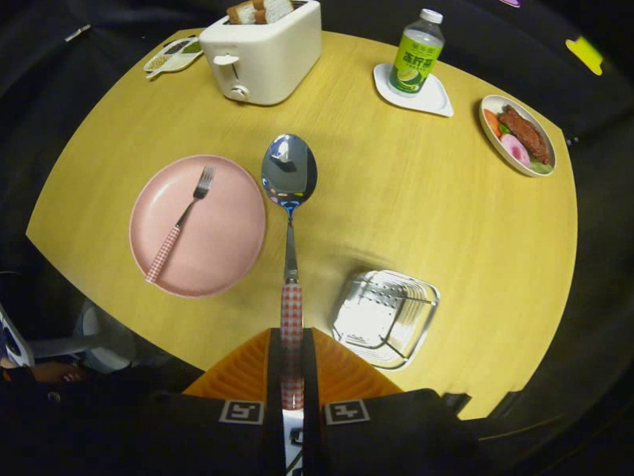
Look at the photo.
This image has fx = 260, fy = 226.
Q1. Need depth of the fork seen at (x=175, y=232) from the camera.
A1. about 31.2 cm

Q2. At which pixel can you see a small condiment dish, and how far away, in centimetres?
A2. (x=171, y=56), 38.5 cm

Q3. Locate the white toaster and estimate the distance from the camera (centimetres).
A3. (x=262, y=51), 23.3 cm

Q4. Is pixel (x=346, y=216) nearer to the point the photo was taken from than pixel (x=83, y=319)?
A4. yes

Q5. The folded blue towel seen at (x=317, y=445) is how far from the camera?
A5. not in this picture

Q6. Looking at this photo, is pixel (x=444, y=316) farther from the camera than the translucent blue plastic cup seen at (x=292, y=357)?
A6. translucent blue plastic cup not found

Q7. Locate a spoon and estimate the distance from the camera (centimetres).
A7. (x=288, y=199), 22.2 cm

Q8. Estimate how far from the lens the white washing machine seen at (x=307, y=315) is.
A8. not in the image

